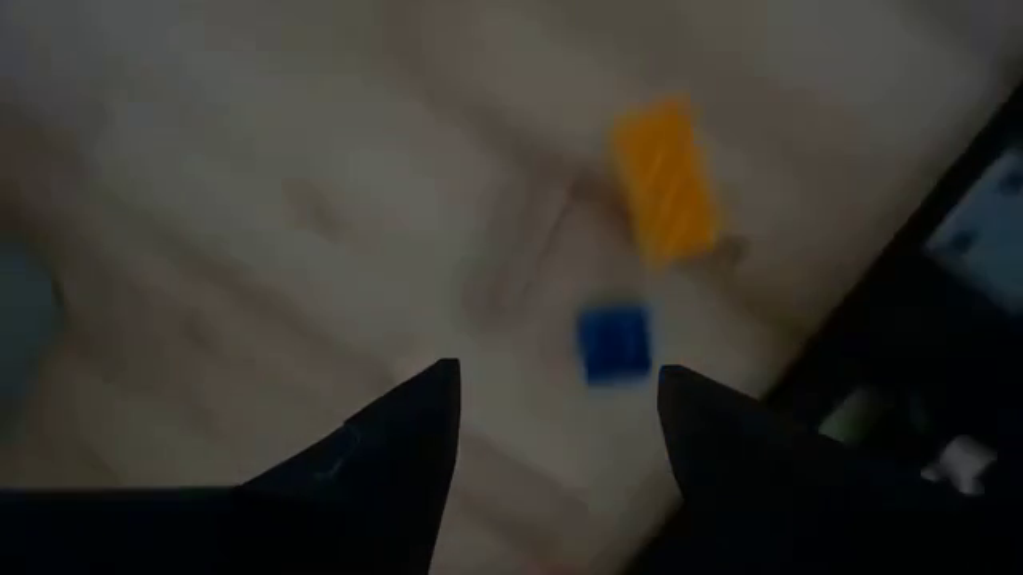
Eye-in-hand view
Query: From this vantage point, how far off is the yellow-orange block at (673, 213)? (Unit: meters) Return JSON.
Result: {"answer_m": 0.228}
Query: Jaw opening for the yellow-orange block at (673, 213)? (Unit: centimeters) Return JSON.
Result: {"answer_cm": 3.4}
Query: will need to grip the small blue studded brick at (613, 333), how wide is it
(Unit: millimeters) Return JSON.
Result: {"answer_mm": 32}
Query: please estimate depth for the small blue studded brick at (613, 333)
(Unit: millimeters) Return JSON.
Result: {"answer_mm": 242}
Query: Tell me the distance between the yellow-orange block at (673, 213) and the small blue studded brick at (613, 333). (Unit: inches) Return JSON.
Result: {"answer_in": 2.4}
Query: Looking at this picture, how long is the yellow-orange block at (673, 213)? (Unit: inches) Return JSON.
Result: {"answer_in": 2.7}
